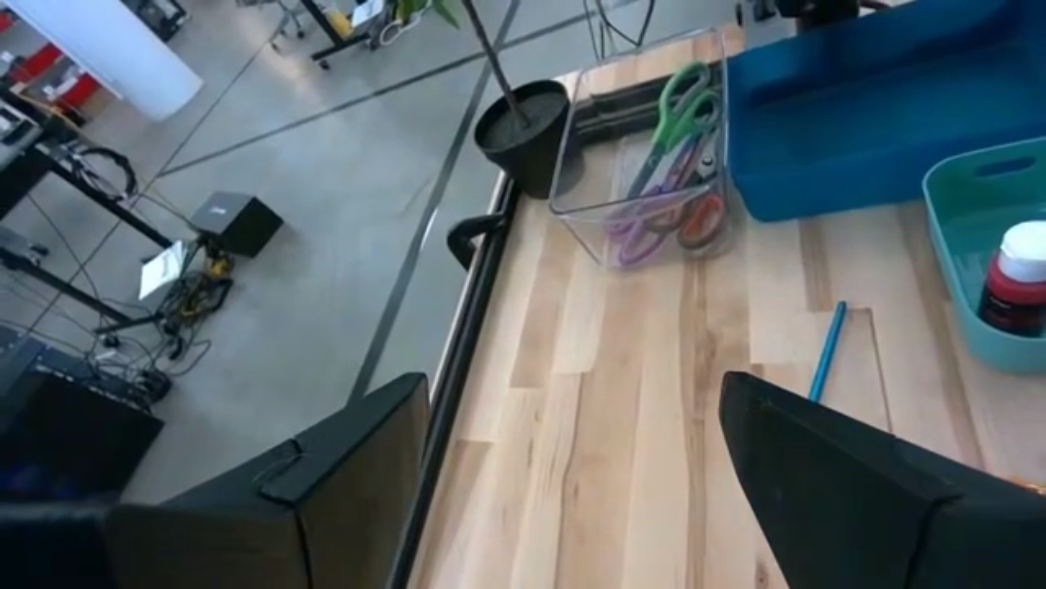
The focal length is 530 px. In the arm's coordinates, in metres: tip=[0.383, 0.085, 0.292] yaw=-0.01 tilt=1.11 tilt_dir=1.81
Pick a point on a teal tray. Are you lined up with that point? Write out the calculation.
Teal tray: pixel (986, 185)
Where the gripper would land if it went straight down: below the picture
Offset right in the picture ≈ 0.226 m
Offset up in the picture ≈ 0.255 m
Picture right, in the arm's axes = (cos(yaw), sin(yaw)) = (cos(-0.01), sin(-0.01)) = (1.000, -0.010)
Picture up, in the arm's axes = (-sin(yaw), cos(yaw)) = (0.010, 1.000)
Move = offset right × picture right + offset up × picture up = 0.226 × (1.000, -0.010) + 0.255 × (0.010, 1.000) = (0.229, 0.253) m
New position = tip + move = (0.383, 0.085) + (0.229, 0.253) = (0.612, 0.338) m
Distance to move = √(0.229² + 0.253²) = 0.341 m
Lined up (within 0.02 m)? 0.341 ≥ 0.02, so no
